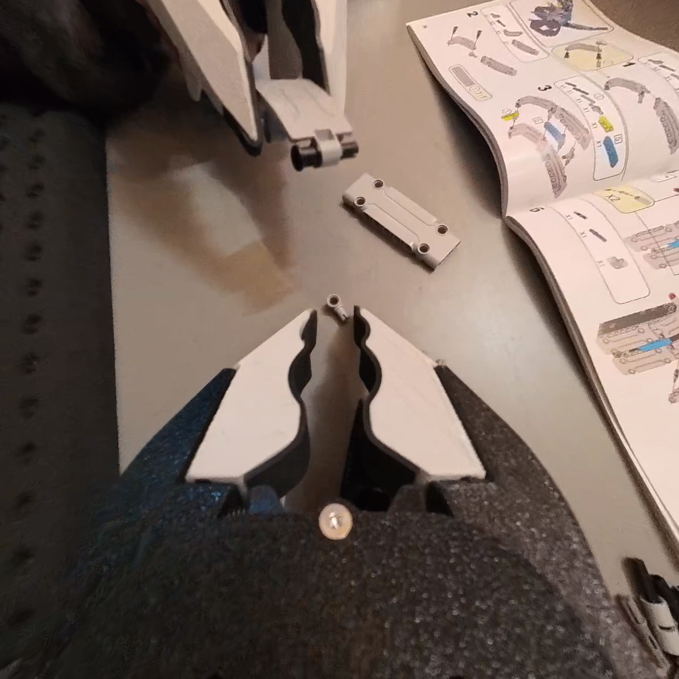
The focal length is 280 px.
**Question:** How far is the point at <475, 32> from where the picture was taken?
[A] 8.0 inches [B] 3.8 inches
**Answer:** A

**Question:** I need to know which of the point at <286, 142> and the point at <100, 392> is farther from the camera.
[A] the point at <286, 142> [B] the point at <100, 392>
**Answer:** A

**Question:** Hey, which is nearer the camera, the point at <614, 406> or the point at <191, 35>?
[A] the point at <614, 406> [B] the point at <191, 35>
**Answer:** B

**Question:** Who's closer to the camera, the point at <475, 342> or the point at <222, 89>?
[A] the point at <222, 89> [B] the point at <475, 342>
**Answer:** A

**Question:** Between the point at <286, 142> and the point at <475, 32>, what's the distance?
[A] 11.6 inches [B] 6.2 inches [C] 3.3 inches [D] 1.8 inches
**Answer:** B

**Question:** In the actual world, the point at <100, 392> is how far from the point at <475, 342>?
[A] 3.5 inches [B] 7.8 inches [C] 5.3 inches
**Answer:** B

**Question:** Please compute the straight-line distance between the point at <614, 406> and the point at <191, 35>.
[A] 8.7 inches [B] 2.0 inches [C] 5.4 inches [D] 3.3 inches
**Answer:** A

